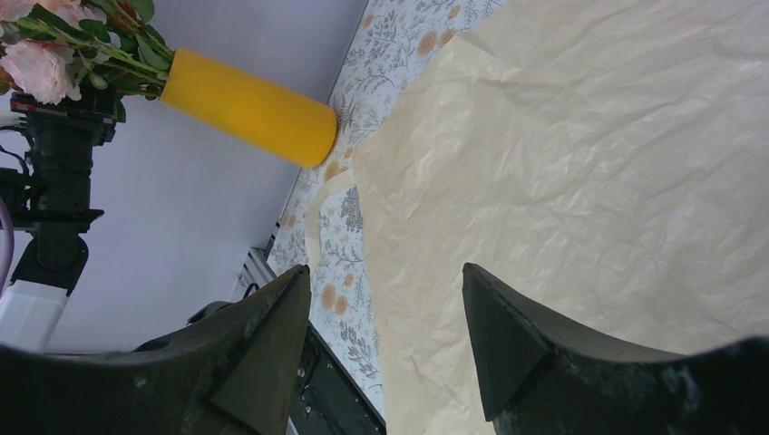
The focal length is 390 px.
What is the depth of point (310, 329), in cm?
61.7
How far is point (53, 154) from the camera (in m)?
0.47
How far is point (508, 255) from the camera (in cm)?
37.9
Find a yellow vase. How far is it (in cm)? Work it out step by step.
Location: (257, 111)
Edge pixels: (169, 75), (332, 143)
Span in the image = √((332 - 169)² + (143 - 75)²) = 177 px
Real span ≈ 26.8 cm
Distance from the camera = focal length · real span / span in the image = 390 · 26.8 / 177 = 59.1 cm
